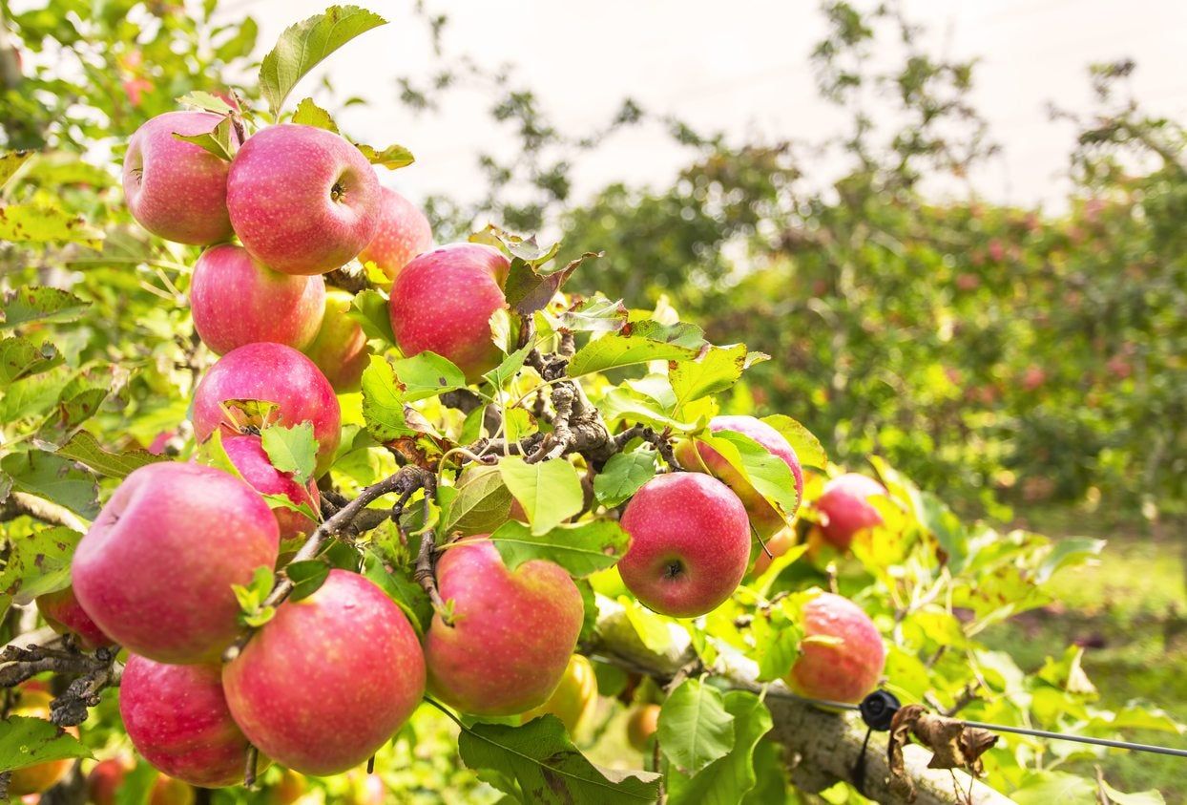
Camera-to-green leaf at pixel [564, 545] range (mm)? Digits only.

444

